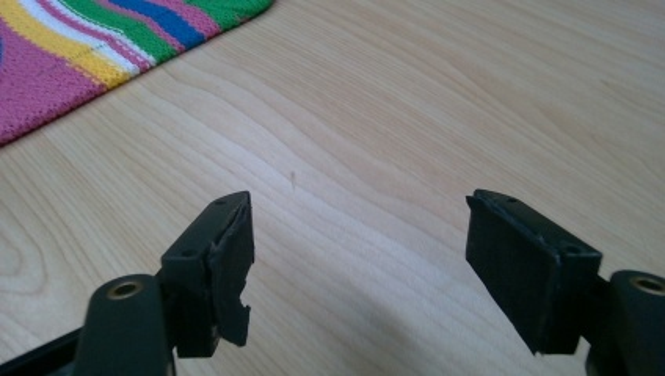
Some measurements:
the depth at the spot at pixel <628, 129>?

Seen from the camera, the spot at pixel <628, 129> lies at a depth of 19.9 cm.

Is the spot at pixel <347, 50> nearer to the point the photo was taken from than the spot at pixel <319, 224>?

no

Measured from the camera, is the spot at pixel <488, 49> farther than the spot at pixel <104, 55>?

yes

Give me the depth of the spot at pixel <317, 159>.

The spot at pixel <317, 159> is at a depth of 17.2 cm.

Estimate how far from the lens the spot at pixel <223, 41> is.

Along the camera's viewing axis, the spot at pixel <223, 41> is 21.8 cm out.

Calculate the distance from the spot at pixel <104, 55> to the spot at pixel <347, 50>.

The distance from the spot at pixel <104, 55> to the spot at pixel <347, 50> is 14.4 cm.

